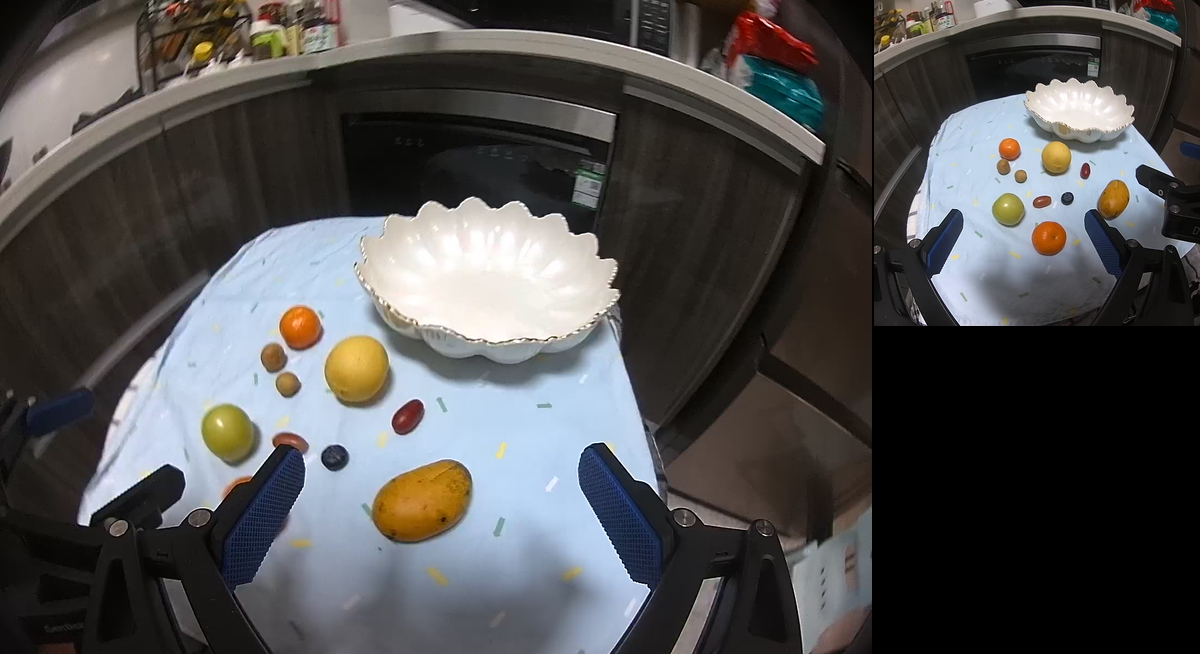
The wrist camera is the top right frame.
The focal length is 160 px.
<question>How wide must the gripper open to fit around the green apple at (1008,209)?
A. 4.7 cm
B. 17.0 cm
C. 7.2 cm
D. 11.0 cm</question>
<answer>A</answer>
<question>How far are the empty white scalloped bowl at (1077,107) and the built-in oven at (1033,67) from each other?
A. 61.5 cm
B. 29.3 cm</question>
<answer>B</answer>
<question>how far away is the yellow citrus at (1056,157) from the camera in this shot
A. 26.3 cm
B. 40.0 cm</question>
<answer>A</answer>
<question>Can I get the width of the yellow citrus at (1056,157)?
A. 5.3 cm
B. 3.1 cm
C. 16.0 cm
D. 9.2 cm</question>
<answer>A</answer>
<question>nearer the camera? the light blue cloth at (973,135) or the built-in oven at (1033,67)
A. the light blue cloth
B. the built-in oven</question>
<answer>A</answer>
